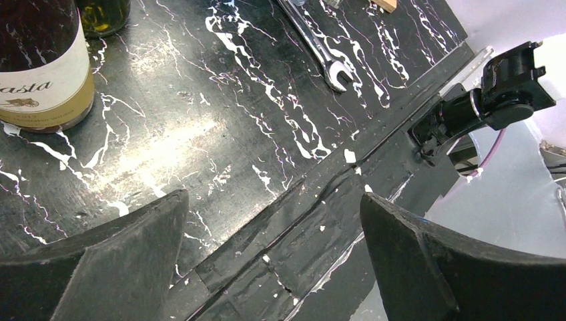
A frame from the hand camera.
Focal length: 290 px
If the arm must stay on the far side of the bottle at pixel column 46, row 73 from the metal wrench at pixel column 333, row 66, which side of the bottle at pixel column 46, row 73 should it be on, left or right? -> Left
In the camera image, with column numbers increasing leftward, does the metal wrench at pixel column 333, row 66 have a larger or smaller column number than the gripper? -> Smaller
